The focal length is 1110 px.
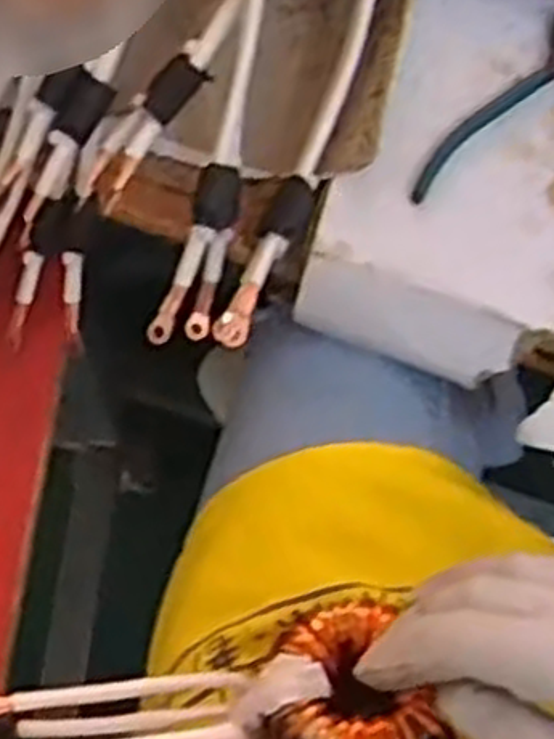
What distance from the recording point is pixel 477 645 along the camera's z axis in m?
0.396

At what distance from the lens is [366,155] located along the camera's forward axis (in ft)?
1.791

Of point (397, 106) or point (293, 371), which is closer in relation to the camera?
point (397, 106)

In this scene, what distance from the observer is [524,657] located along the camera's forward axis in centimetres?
38.6

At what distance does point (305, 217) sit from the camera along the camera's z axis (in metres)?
0.557

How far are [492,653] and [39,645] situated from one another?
73.4 cm

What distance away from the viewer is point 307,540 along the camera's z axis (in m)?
0.533

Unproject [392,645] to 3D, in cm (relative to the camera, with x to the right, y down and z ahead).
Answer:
(4.4, 10.3, 41.8)

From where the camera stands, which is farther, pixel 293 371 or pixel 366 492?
pixel 293 371

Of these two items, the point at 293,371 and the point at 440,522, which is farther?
the point at 293,371

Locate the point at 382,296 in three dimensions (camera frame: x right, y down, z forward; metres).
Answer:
(0.054, -0.037, 0.560)

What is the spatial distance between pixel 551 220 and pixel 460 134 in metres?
0.066

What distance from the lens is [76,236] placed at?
0.583 metres

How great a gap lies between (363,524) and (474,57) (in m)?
0.256

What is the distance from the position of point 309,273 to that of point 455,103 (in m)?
0.121

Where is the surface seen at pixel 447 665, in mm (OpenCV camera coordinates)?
(61, 106, 400)

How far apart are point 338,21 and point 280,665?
13.82 inches

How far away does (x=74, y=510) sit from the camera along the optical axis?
1064mm

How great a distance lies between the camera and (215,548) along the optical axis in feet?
1.767

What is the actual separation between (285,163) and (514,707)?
321 mm

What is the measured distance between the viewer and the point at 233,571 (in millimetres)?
529
